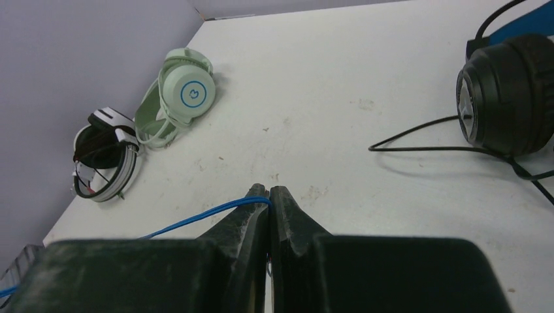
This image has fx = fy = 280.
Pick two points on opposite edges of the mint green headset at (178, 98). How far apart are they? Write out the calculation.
Physical span ≈ 22.2 cm
Opposite edges: (152, 147), (203, 54)
Apparent span = √((203 - 152)² + (147 - 54)²) = 106 px
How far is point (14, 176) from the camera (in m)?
0.63
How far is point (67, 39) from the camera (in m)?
0.63
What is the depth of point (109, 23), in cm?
68.4
